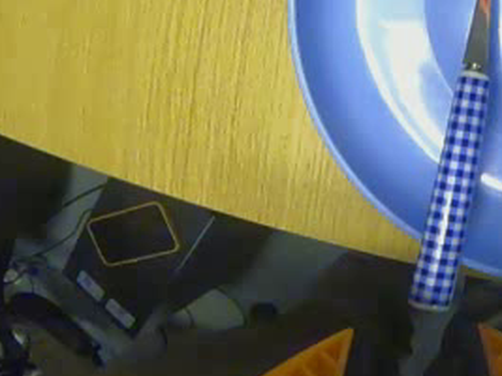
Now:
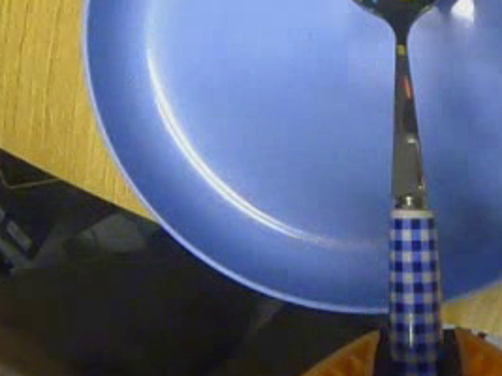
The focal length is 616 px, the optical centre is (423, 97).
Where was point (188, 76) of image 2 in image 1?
[431, 73]
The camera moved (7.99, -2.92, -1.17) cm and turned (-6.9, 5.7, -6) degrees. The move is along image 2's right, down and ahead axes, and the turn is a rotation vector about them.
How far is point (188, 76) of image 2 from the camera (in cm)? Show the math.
Match in image 1: (431, 73)
Lens distortion: too large to triangulate
Depth ~ 24.4 cm
